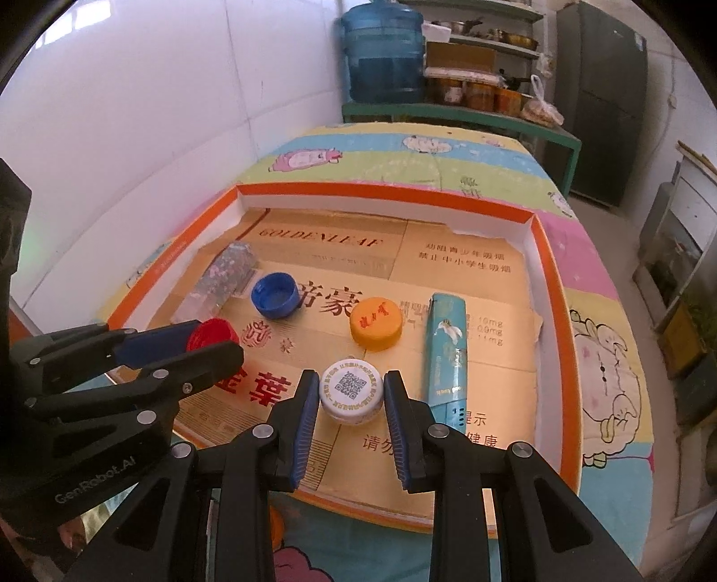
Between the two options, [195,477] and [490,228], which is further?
[490,228]

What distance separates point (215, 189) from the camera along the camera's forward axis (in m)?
0.359

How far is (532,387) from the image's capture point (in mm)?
127

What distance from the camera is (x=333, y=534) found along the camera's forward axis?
9.3 cm

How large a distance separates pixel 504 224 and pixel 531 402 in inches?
5.89

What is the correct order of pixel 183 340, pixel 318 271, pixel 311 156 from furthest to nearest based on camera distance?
pixel 311 156 → pixel 318 271 → pixel 183 340

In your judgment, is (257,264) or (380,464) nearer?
(380,464)

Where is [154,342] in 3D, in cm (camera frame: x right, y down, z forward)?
(-10.7, 1.9, 12.0)

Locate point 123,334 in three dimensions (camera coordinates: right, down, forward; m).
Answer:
(-0.123, 0.015, 0.110)

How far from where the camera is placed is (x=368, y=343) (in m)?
0.149

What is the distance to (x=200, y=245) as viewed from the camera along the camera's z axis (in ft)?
0.766

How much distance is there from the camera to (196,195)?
0.325 m

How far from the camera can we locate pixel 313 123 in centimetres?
59.4

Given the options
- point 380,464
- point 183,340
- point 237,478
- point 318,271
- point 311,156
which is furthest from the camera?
point 311,156

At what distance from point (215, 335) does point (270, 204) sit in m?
0.178

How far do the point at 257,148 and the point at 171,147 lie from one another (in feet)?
0.653

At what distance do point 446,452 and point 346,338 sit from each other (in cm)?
10.0

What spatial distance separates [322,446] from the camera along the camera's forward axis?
123 millimetres

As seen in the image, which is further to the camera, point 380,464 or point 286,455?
point 380,464

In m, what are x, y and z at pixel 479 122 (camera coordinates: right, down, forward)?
(0.388, -0.567, 0.648)

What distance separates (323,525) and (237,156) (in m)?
0.490

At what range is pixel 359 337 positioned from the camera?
0.494 feet

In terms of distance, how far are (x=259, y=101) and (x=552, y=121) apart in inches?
33.84
